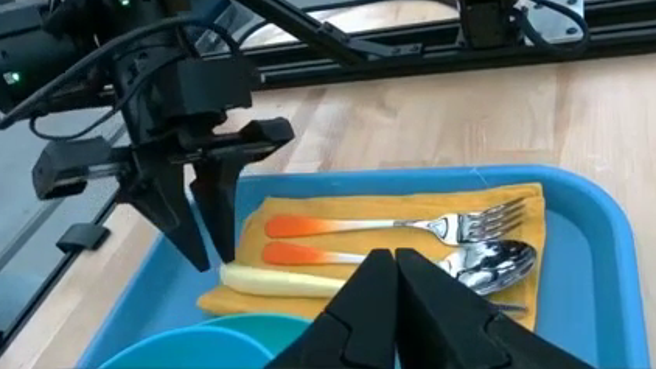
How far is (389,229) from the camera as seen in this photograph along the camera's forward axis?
36.9 cm

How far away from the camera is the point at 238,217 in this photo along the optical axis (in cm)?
44.4

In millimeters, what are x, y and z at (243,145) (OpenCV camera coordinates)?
(-63, -29, 380)

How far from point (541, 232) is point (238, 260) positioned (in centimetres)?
22.1

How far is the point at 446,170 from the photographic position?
379 millimetres

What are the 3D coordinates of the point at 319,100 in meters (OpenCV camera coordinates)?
(-0.009, -0.091, 0.545)

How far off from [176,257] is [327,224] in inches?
5.35

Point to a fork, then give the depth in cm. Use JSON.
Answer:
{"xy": [387, 228], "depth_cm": 37.1}

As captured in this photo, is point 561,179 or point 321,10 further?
point 321,10

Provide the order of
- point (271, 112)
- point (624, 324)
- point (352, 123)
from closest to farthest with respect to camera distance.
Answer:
point (624, 324) < point (352, 123) < point (271, 112)

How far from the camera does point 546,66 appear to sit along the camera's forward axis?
45.6 cm

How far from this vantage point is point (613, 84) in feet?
1.344

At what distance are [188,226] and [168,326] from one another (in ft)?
0.315

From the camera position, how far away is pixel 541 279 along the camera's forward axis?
30.8 cm

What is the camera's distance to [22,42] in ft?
1.051

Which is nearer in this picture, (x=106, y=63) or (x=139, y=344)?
(x=139, y=344)

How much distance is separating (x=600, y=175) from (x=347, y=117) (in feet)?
0.788

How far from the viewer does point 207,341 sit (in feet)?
0.882
